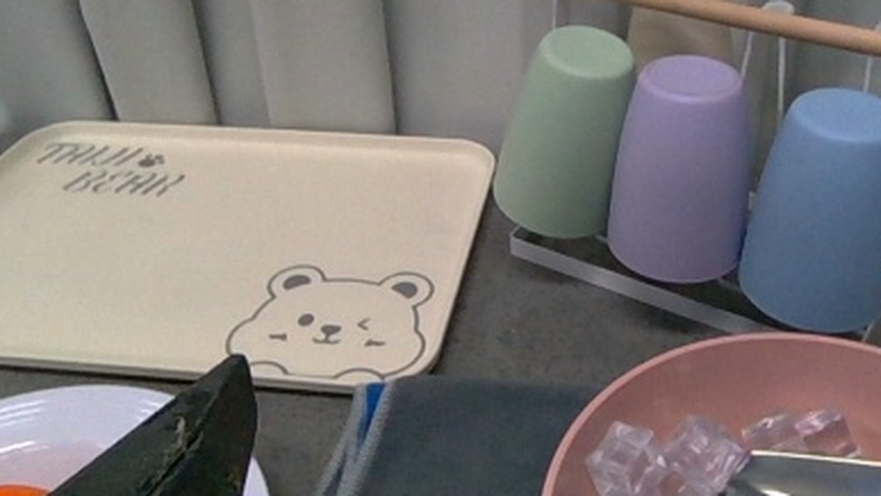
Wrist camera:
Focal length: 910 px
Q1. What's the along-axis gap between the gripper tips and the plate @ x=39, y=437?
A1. approx. 23.7 centimetres

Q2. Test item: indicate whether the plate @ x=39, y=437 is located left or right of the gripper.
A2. left

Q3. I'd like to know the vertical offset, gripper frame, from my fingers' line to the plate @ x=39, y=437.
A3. down 25.8 centimetres

